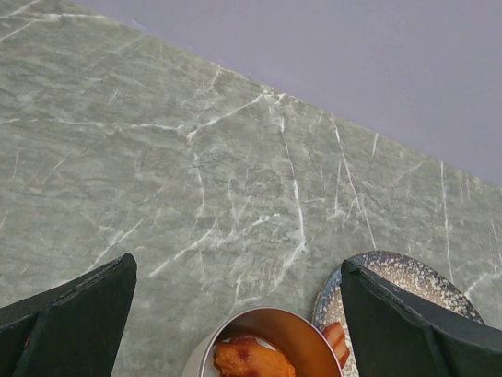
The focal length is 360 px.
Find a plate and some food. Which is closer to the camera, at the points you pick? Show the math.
Plate: pixel (401, 269), depth ≈ 44.2 cm
Food: pixel (332, 332), depth ≈ 34.2 cm
Depths: 34.2 < 44.2
Closer to the camera: food
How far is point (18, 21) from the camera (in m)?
0.398
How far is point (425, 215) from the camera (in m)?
0.545
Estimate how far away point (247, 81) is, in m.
0.522
